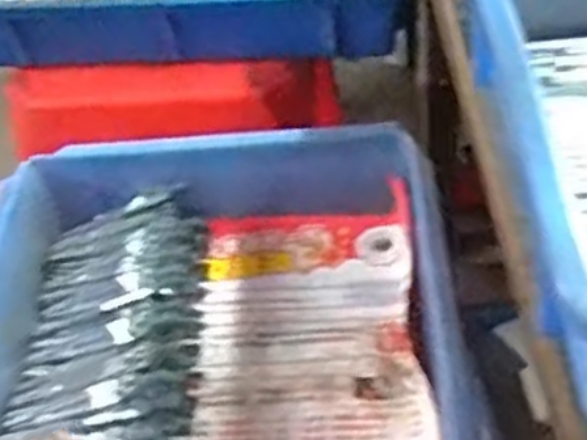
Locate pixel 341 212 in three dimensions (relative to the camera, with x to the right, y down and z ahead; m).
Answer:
(0.035, -0.005, 0.679)

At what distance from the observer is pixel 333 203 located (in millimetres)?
678

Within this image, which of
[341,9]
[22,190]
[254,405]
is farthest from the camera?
[341,9]

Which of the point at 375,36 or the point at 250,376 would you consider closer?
the point at 250,376

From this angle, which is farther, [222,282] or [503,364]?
[222,282]

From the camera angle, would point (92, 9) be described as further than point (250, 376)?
Yes

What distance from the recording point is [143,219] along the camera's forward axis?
0.661m

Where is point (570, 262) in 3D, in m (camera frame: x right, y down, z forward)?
(0.090, 0.014, 0.303)

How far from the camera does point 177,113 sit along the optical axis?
2.891 ft

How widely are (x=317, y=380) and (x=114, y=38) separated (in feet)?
1.406

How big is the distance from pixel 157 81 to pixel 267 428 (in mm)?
411

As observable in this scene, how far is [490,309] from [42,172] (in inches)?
12.80

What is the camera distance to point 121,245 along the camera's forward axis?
0.647 m

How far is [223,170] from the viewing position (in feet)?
2.183

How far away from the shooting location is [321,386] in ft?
1.897

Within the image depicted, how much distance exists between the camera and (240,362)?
599 millimetres

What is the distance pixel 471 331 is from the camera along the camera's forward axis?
513 mm

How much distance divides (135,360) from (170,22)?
15.47 inches

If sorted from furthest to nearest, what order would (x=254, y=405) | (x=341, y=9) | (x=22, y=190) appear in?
1. (x=341, y=9)
2. (x=22, y=190)
3. (x=254, y=405)

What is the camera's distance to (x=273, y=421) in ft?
1.852

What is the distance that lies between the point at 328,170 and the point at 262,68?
0.759 feet

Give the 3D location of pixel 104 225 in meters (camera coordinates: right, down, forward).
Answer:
(-0.135, 0.004, 0.670)

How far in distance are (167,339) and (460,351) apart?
0.178 meters
